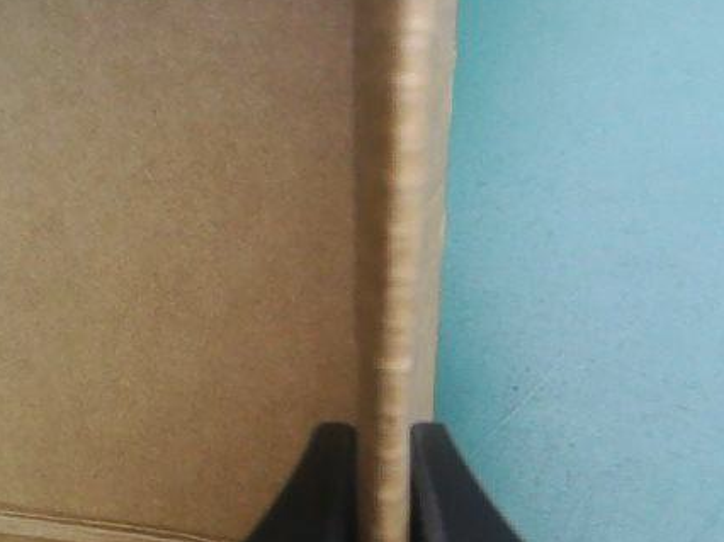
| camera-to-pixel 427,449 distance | 108 millimetres |
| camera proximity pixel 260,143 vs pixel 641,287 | Pixel 260,143 |
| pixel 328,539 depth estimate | 87 millimetres |
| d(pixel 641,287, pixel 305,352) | 222 millimetres |
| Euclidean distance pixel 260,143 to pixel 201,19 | 27 millimetres |
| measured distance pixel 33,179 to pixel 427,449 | 115 millimetres |
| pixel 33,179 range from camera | 181 millimetres |
